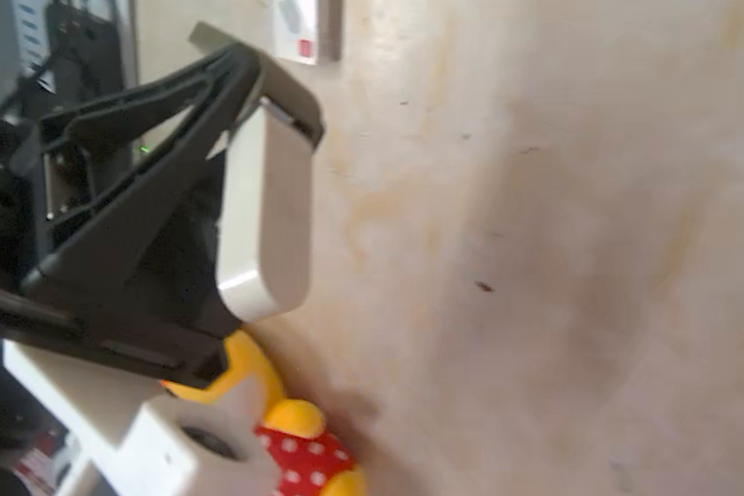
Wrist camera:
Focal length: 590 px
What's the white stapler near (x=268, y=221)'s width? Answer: 1.0in
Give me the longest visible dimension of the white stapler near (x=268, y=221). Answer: 2.4in
